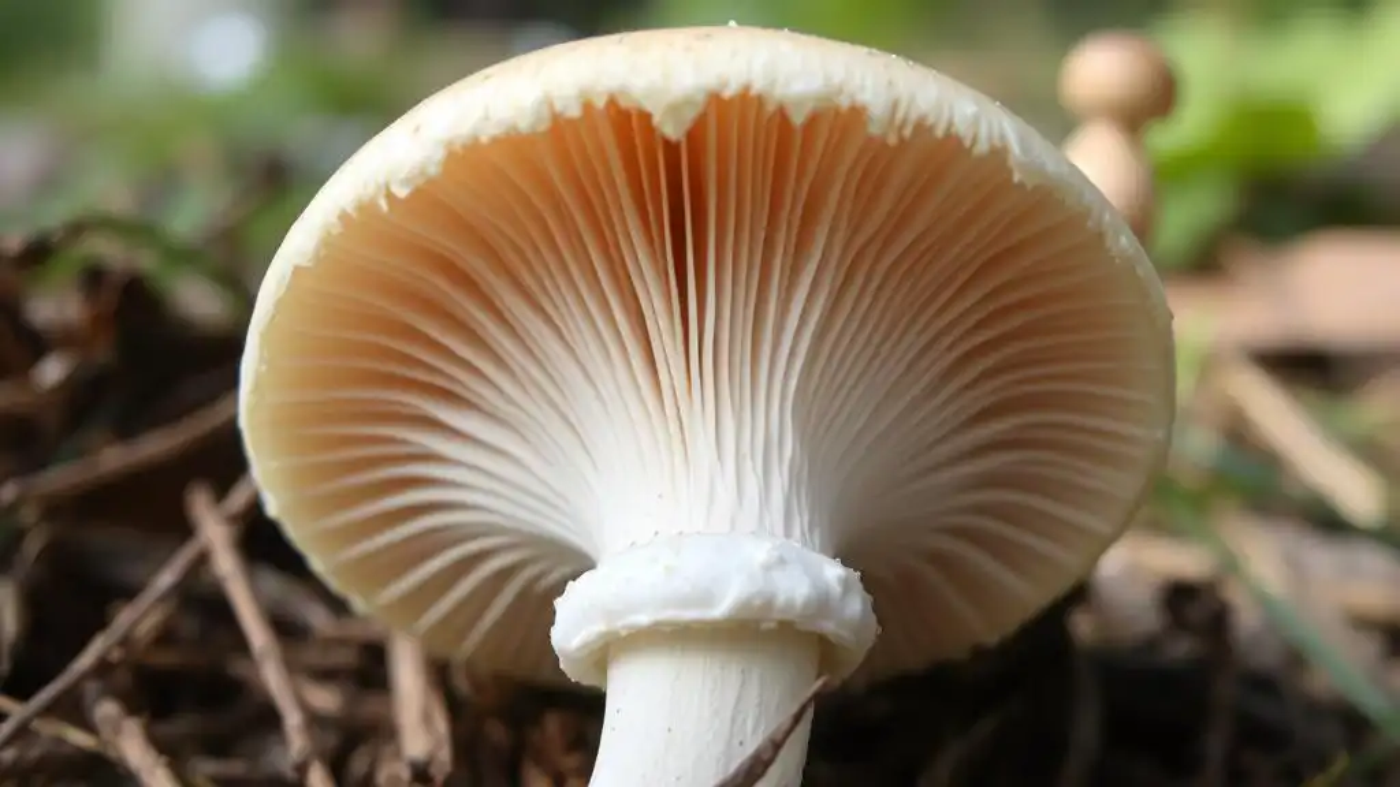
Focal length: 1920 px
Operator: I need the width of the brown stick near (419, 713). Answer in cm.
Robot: 0.5
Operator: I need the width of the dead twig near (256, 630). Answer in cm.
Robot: 0.3
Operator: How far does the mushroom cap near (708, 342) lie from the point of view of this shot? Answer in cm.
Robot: 16.5
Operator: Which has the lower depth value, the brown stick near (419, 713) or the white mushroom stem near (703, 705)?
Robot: white mushroom stem
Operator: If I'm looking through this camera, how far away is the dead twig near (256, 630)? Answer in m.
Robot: 0.198
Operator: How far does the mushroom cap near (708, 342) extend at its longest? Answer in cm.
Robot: 8.0
